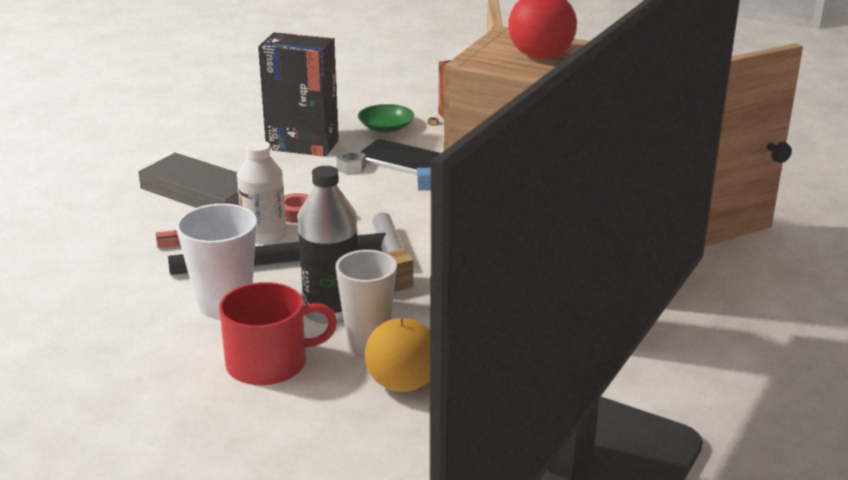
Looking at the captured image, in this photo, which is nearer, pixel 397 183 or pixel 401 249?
pixel 401 249

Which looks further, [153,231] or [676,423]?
[153,231]

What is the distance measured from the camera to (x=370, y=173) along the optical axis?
1.676m

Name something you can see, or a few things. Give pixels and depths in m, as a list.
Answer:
- bottle (263, 192): 1.459 m
- bowl (385, 117): 1.840 m

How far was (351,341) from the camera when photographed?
127.3 cm

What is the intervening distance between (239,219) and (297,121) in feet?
1.260

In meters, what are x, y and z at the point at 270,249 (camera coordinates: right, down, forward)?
(-0.193, 0.012, 1.438)

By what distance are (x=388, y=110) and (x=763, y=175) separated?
24.84 inches

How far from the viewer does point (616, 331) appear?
1.055 meters

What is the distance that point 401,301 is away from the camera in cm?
137.8

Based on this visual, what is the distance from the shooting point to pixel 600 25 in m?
2.237

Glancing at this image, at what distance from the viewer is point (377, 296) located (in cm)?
123.1

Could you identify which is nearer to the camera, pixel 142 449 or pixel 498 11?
pixel 142 449

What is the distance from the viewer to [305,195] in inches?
62.01

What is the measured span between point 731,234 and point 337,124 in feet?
2.031

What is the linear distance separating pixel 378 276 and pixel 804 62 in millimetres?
1138

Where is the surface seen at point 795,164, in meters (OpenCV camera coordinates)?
(0.554, -0.113, 1.703)

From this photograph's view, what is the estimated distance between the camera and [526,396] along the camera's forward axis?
2.894 feet
